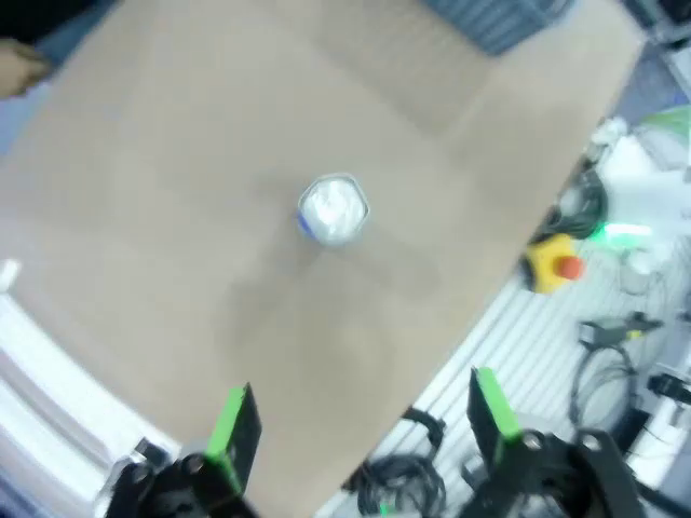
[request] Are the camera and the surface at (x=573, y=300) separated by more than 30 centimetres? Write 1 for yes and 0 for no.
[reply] 1
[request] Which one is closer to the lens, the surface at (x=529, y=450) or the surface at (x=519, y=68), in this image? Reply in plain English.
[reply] Going with the surface at (x=529, y=450).
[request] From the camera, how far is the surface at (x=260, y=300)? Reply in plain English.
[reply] It's about 41.2 centimetres away.
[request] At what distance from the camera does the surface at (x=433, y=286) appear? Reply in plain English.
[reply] The depth is 44.1 centimetres.
